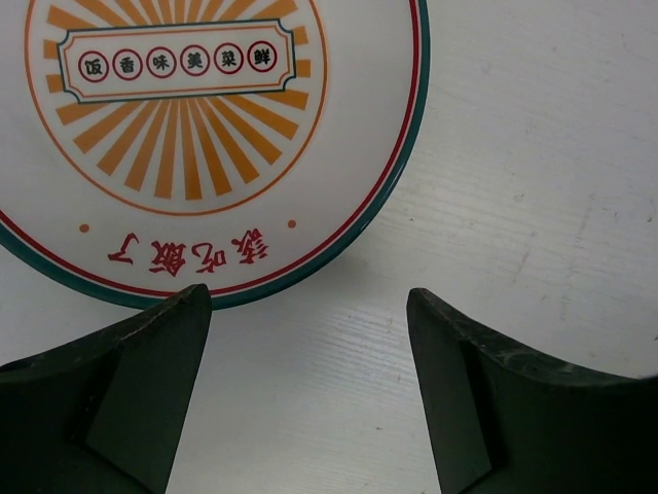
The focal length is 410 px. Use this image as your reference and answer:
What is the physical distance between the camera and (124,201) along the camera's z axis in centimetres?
17.7

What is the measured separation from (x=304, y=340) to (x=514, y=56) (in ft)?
0.534

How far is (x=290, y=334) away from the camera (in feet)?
0.645

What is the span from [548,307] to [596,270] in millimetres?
30

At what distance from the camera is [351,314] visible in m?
0.196

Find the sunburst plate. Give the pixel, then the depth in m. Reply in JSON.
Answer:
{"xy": [184, 134], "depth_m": 0.174}

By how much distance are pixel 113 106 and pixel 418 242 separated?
5.85 inches

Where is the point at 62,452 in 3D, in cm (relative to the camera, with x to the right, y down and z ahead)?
(-4.4, 3.4, 6.8)

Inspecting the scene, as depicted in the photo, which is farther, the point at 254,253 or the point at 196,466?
the point at 196,466

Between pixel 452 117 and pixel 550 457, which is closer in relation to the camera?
pixel 550 457

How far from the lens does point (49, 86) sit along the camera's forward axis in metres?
0.170

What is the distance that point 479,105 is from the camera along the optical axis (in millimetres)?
182

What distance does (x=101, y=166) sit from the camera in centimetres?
17.5

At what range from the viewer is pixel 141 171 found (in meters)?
0.176

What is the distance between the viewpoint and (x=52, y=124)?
0.566ft

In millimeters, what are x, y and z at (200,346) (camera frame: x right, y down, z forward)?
(-42, 34, 142)

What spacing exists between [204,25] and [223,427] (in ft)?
0.615

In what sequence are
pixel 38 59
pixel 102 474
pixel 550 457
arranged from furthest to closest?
pixel 38 59, pixel 102 474, pixel 550 457
